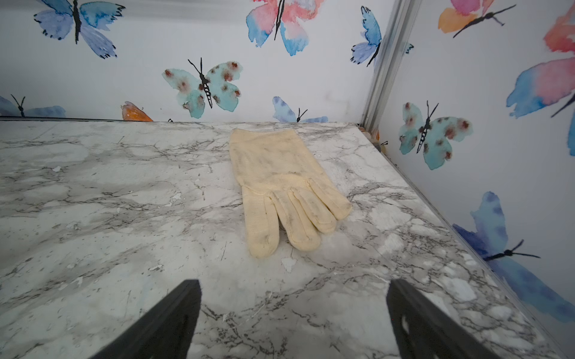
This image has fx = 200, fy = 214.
- Which way to the cream glove near <280, 186> from the tool tip, left or right? Tell me briefly.
- From what I can see, left.
- After a 0.4 meters push forward along its pointing axis, is the end effector still shy of the cream glove near <280, 186>? Write 1 for yes and 0 for no.
- 0
